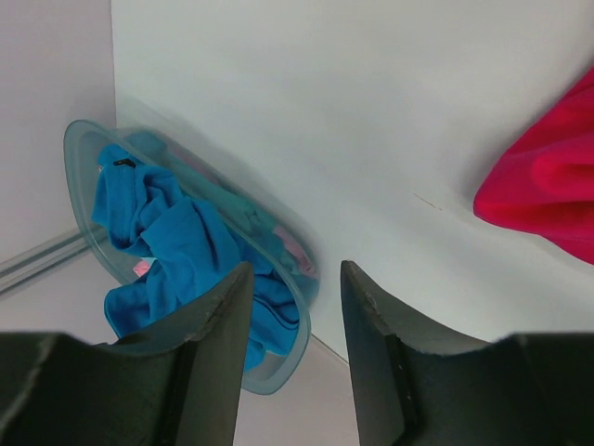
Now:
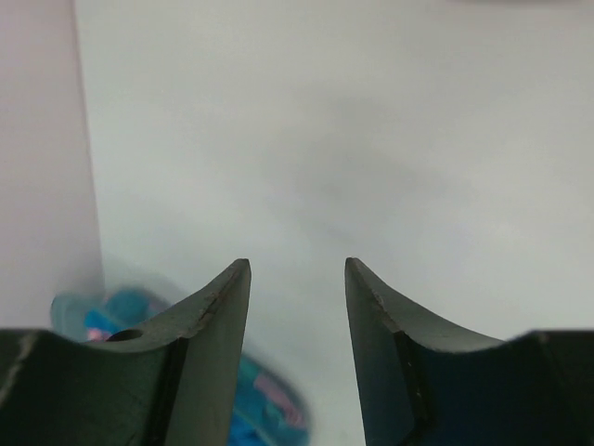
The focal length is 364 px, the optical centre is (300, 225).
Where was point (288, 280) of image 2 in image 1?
[325, 124]
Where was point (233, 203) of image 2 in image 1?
[277, 28]
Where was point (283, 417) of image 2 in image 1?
[297, 265]
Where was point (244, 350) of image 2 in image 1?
[263, 202]
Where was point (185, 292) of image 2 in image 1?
[206, 136]
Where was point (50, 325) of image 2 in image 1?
[62, 158]
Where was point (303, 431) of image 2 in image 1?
[315, 279]
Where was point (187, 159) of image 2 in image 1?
out of view
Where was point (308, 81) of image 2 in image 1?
out of view
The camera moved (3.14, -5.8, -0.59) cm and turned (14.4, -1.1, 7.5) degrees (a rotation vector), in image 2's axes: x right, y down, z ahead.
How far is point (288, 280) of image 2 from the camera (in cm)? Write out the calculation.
Same point in image 1: (325, 124)
Lens distortion: small
Without the rotation = (325, 124) rotated by (-14.4, 1.1, -7.5) degrees = (324, 215)
Disparity in y = 215 - 280 = -65 px
Pixels from centre = 215 - 225 = -10 px
Depth = (focal length * move down - pixels from centre * move ahead) / disparity = (364 * (-5.8) - (-10) * (-0.59)) / (-65) = (-2111.2 - 5.9) / (-65) = -2117.1 / (-65) = 32.6 cm
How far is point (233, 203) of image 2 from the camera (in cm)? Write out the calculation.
Same point in image 1: (277, 28)
Lens distortion: small
Without the rotation = (277, 28) rotated by (-14.4, 1.1, -7.5) degrees = (268, 138)
Disparity in y = 138 - 203 = -65 px
Pixels from centre = 138 - 225 = -87 px
Depth = (focal length * move down - pixels from centre * move ahead) / disparity = (364 * (-5.8) - (-87) * (-0.59)) / (-65) = (-2111.2 - 51.33) / (-65) = -2162.53 / (-65) = 33.3 cm
